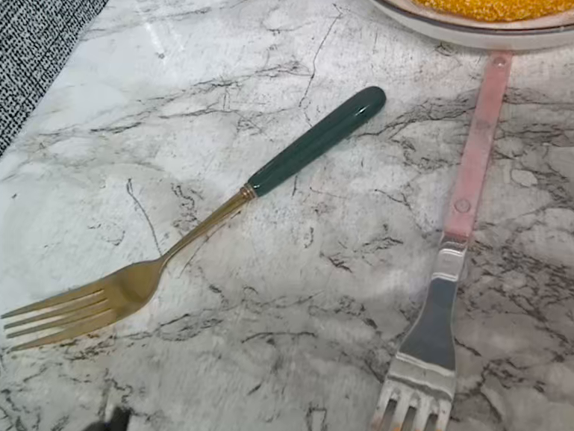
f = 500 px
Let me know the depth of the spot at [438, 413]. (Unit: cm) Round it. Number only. 17
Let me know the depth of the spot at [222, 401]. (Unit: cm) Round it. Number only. 19
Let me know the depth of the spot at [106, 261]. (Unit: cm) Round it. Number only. 24
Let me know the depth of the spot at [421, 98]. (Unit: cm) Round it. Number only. 25
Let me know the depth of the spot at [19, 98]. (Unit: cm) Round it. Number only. 37
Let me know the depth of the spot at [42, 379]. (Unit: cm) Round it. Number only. 22
